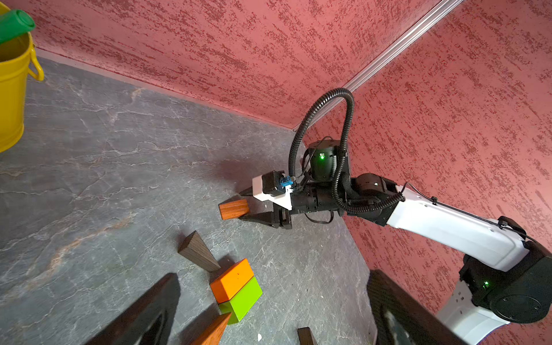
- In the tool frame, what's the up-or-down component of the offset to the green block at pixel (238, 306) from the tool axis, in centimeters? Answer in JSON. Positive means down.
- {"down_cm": 20.1}
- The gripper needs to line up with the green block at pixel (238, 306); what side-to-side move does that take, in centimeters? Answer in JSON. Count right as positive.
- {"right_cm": -5.1}
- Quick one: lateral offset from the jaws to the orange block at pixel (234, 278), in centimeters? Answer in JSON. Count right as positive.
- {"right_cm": -6.0}
